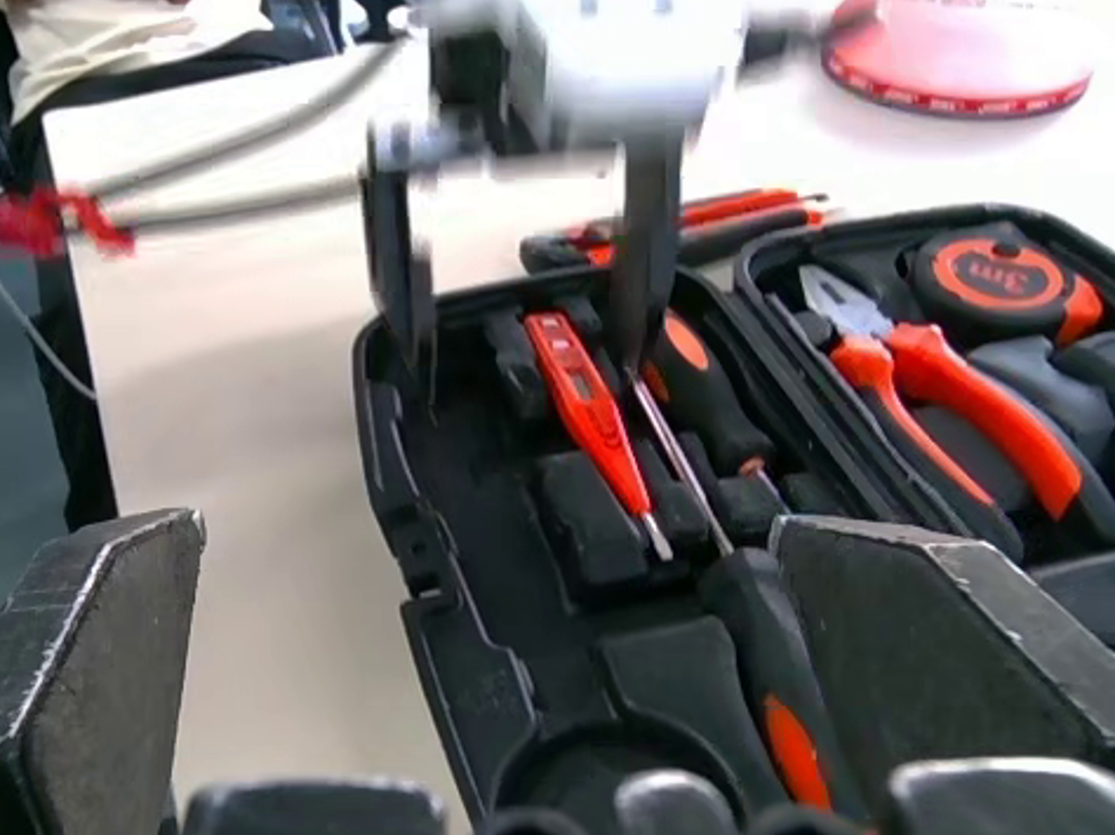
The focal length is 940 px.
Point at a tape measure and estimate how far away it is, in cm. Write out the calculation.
Location: (986, 283)
Edges: (914, 289), (1085, 282)
Size in pixels = √((1085 − 914)² + (289 − 282)²) = 171 px
Real size ≈ 5.8 cm
Distance = focal length × real size / size in pixels = 940 × 5.8 / 171 = 31.9 cm
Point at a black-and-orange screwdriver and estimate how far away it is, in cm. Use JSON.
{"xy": [577, 389], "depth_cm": 30.4}
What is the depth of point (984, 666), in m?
0.07
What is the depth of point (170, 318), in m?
0.38
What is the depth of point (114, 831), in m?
0.07
